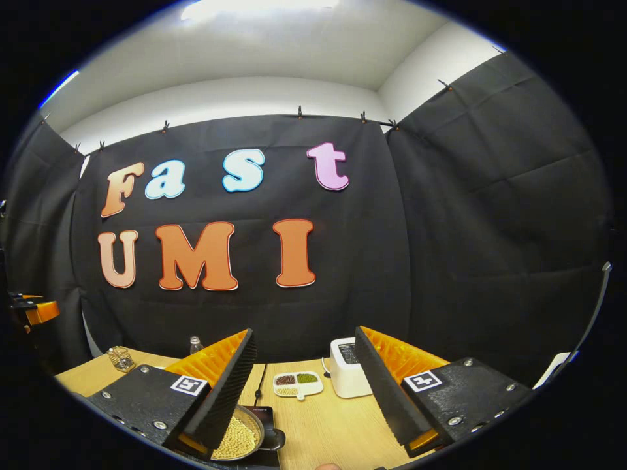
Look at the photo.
[INFO] the spot at (228, 144) camera depth: 88.2 cm
[INFO] nearer item, the spot at (256, 150) vs the spot at (199, 273): the spot at (199, 273)
[INFO] lens-to-spot at (419, 179) distance: 93.8 cm
